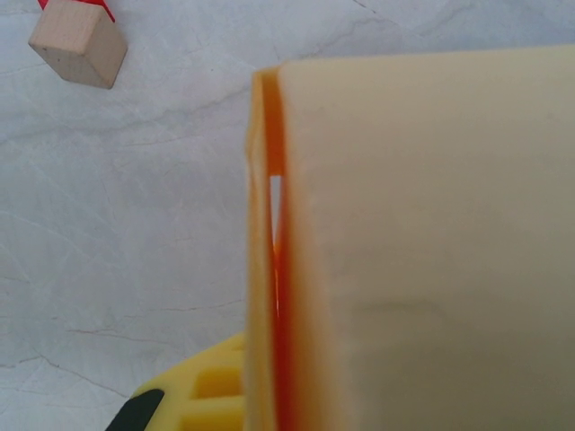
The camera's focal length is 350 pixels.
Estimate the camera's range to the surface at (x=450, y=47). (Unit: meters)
0.205 meters.
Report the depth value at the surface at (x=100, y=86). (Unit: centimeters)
19.9 centimeters.
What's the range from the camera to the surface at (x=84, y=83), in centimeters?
19.9 centimeters.
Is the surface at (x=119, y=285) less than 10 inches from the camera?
Yes.
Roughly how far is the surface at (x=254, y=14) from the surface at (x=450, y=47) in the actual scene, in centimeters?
11.8 centimeters.
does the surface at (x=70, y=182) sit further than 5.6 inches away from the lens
Yes.
